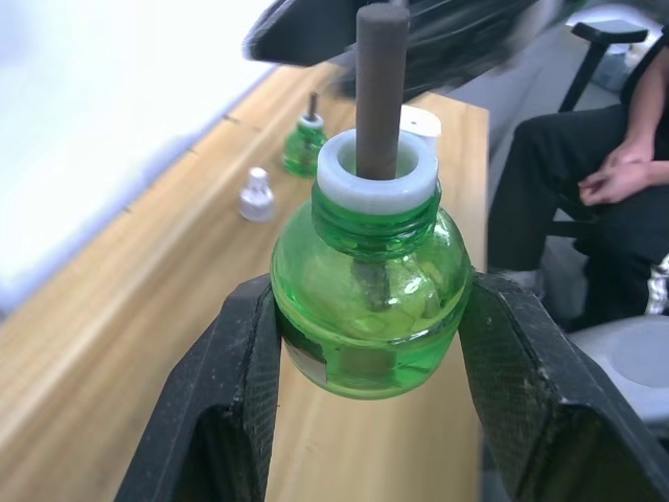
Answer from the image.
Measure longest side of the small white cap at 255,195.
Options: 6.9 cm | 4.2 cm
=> 4.2 cm
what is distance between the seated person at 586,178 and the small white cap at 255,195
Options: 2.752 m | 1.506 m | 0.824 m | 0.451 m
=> 0.824 m
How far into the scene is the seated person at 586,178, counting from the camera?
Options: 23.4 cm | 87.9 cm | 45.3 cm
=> 87.9 cm
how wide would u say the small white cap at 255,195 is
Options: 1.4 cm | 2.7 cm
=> 2.7 cm
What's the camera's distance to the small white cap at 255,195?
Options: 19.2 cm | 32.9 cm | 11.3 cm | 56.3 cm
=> 32.9 cm
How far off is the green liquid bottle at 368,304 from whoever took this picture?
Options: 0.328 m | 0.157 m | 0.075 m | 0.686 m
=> 0.075 m
